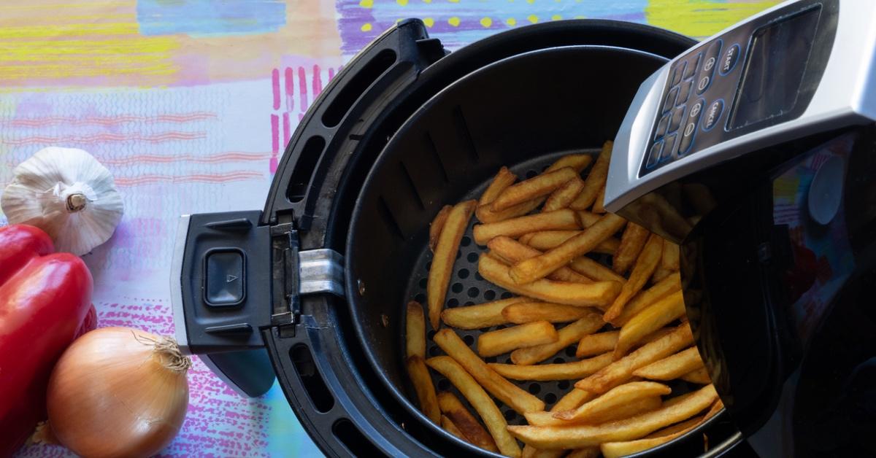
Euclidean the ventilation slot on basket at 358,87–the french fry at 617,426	19.3 centimeters
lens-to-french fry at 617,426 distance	44.7 centimeters
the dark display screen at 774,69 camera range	34.6 centimeters
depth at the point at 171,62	64.1 centimeters
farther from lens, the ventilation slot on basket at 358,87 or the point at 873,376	the ventilation slot on basket at 358,87
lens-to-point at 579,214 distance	51.8 centimeters
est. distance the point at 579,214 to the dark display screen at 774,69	18.3 centimeters
